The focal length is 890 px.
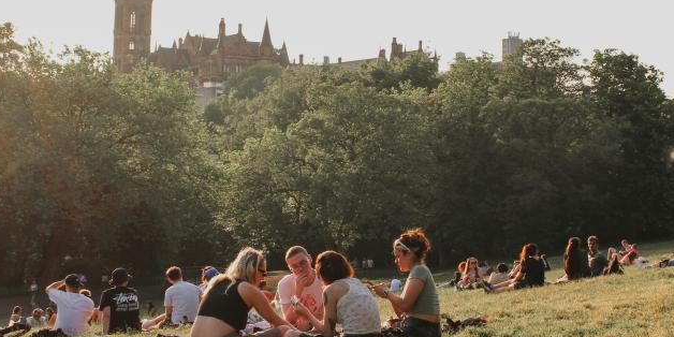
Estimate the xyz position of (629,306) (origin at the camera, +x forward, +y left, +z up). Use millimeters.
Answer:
(13336, -4421, -2087)

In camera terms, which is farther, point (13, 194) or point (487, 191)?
point (487, 191)

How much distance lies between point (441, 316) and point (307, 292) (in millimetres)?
2164

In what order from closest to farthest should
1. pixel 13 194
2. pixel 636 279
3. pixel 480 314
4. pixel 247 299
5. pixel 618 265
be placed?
pixel 247 299 → pixel 480 314 → pixel 636 279 → pixel 618 265 → pixel 13 194

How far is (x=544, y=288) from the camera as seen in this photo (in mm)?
19708

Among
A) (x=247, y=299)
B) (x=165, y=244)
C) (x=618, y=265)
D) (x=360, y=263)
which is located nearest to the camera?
(x=247, y=299)

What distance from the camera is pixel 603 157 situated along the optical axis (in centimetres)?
5439

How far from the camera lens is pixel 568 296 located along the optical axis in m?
16.6

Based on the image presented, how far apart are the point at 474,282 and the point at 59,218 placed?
25.8 metres

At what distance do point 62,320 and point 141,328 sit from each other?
1497 millimetres

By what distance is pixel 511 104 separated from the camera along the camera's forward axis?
57374mm

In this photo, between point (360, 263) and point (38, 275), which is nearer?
point (38, 275)

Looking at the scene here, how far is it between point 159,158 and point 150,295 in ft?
23.3

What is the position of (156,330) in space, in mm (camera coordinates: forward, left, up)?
(17078, 3391, -3033)

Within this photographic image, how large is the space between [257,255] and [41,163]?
111ft

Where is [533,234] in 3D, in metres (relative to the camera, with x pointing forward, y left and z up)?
(55.93, -12.45, -4.18)

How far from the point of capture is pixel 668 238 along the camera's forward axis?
56.9 meters

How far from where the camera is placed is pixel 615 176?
5917 centimetres

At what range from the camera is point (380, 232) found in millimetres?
54278

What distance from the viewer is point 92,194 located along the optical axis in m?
43.8

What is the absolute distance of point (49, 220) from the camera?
43549mm

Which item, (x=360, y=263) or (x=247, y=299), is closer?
(x=247, y=299)

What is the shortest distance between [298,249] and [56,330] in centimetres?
673
